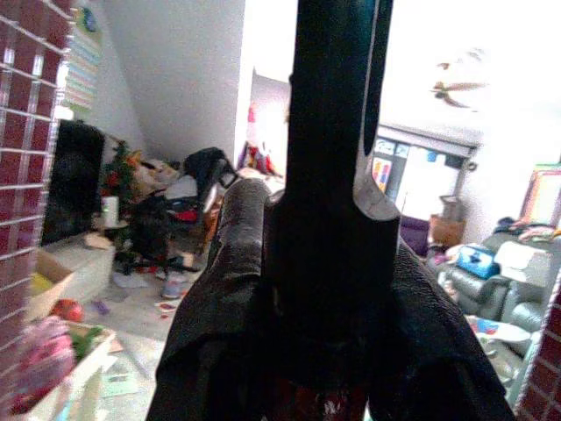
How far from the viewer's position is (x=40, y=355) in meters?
0.719

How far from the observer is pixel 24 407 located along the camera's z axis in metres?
0.677

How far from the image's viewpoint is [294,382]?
63mm

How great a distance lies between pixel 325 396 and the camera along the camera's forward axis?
6.2cm

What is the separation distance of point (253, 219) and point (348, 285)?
0.034 metres

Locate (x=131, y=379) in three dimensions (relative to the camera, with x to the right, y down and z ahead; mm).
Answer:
(-509, 567, 1176)

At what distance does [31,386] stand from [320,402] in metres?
0.859

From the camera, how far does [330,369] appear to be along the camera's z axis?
0.061m

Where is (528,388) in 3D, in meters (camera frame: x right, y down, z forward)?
(0.370, 0.274, 0.539)

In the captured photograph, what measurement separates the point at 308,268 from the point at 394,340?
0.019 metres

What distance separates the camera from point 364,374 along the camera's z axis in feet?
0.204

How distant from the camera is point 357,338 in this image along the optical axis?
6.0 centimetres

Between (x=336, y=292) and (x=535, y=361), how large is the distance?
64.8 cm

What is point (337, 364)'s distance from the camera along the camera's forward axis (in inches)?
2.38

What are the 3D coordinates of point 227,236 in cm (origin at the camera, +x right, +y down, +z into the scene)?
(-1.2, 0.6, 7.6)

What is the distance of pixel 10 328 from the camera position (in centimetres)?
44.1

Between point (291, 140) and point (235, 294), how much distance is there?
2.8 centimetres

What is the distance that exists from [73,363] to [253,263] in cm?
91.7
